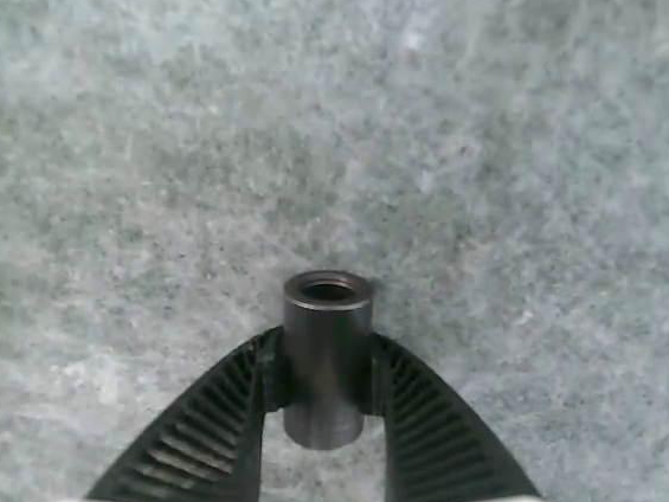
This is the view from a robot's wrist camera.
**Question:** What's the depth of the spot at <554, 88> in this frame? Measure in millimeters. Digits only.
**Answer:** 109

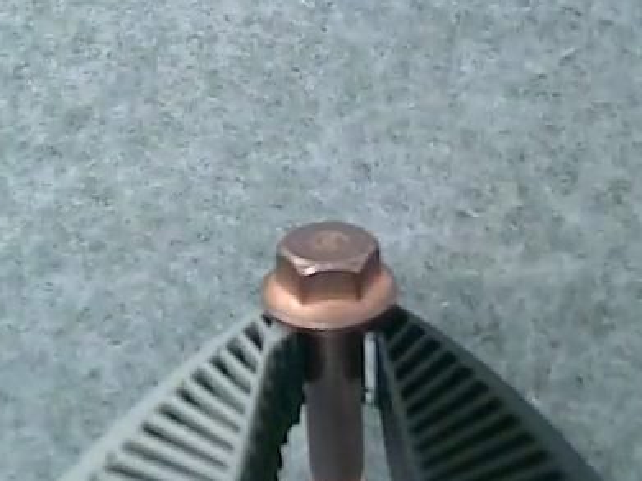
**Question:** What's the depth of the spot at <82, 399> in this frame? Measure in millimeters. Digits only.
**Answer:** 197

